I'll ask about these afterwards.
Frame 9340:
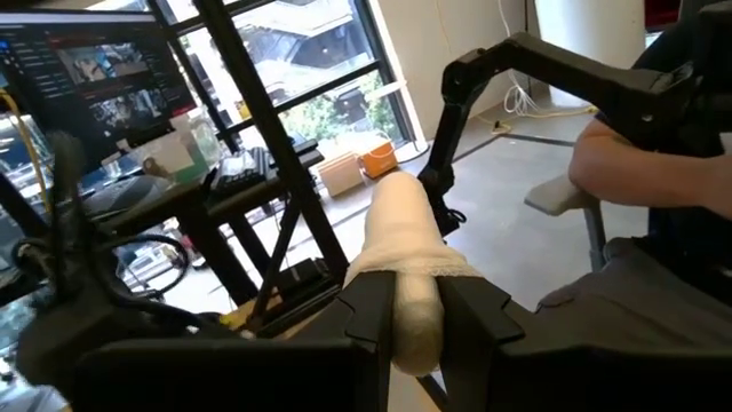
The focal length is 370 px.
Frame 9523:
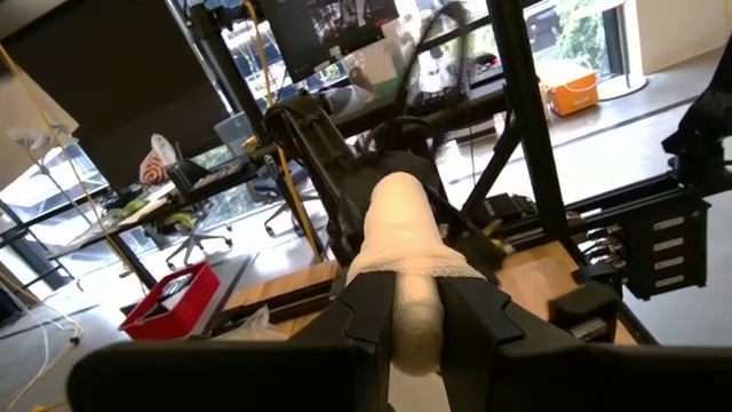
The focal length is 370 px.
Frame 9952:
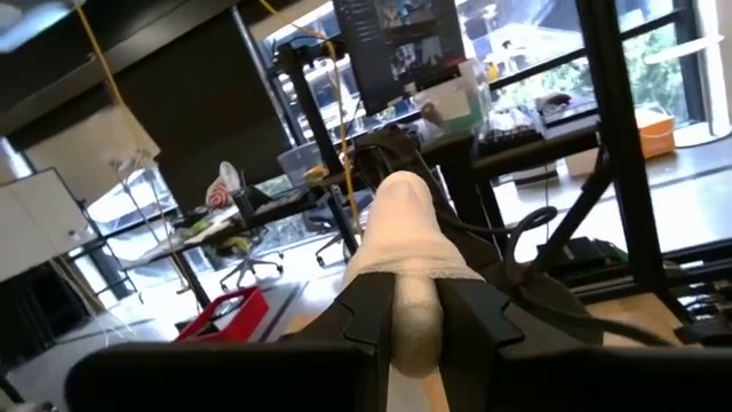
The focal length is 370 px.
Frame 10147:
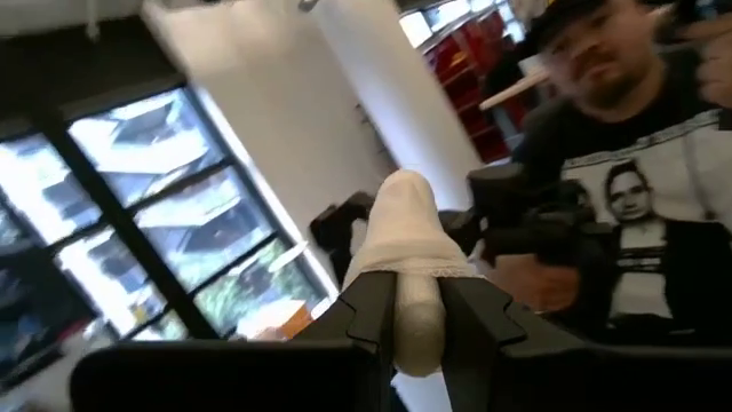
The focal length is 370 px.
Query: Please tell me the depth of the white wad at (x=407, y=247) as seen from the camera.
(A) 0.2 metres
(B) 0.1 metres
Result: B
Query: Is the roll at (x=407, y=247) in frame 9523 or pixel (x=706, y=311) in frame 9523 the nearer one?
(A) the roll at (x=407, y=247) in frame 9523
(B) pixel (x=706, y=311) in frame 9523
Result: A
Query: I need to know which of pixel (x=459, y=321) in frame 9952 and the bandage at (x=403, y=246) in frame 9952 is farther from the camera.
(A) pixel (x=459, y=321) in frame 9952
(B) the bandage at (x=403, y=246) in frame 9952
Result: B
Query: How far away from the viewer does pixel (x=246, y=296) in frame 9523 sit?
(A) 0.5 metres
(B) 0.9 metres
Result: B
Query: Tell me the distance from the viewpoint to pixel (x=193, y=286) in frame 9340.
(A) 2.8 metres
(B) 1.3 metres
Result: A
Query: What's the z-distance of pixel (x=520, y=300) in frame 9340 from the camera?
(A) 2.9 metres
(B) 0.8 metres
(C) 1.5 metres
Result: C
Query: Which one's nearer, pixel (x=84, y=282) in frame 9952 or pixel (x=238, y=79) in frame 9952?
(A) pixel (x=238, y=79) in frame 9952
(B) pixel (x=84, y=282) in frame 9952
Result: A
